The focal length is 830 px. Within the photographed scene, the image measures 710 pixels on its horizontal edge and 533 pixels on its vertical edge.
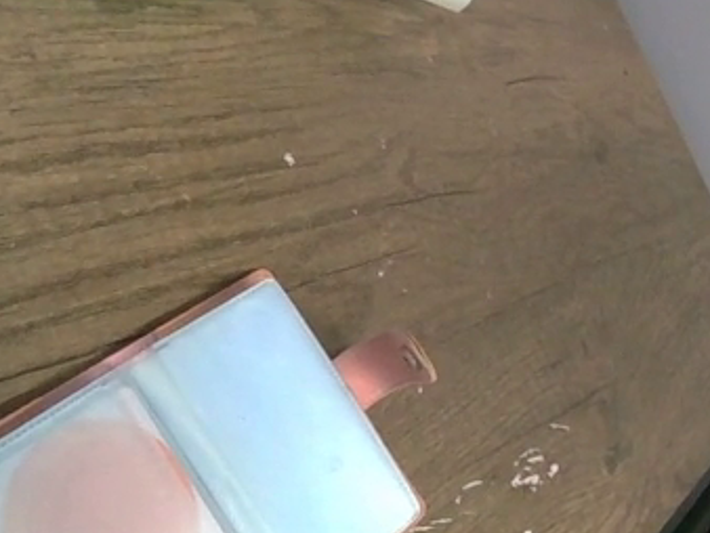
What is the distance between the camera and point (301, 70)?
13.91 inches

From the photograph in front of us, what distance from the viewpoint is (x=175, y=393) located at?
0.761 feet

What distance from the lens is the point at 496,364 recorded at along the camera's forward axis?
36.6cm

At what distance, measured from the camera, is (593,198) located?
501 mm

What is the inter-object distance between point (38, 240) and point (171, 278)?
0.143 feet

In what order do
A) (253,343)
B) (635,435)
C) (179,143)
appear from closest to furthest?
(253,343)
(179,143)
(635,435)

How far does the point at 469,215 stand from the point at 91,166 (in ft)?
0.64

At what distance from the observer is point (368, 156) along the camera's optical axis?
361 mm

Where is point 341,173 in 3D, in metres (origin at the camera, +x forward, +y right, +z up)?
(0.344, -0.006, 0.038)

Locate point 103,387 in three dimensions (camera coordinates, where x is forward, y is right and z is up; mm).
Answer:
(217, -67, -32)

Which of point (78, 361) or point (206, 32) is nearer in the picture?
point (78, 361)

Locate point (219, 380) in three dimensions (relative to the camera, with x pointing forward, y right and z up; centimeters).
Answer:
(24.3, -4.1, -3.4)

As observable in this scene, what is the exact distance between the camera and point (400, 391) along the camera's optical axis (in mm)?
315

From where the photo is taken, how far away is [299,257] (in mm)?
306

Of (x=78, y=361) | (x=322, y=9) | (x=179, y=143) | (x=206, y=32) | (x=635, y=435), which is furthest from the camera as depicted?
(x=635, y=435)

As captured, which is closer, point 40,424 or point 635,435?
point 40,424

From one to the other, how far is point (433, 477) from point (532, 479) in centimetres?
6.4

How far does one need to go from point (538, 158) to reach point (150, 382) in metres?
0.31

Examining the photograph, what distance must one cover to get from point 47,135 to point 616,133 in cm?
41.8

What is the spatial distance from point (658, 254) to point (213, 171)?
346 millimetres

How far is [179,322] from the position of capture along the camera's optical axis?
25.1 cm

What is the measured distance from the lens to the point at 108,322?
239mm
